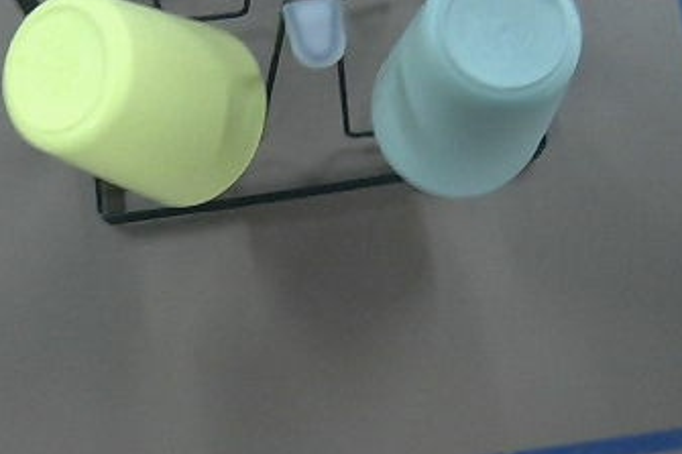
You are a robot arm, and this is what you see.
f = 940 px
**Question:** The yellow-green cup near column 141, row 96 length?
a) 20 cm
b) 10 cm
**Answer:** b

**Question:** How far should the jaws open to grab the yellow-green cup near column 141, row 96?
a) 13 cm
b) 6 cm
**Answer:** b

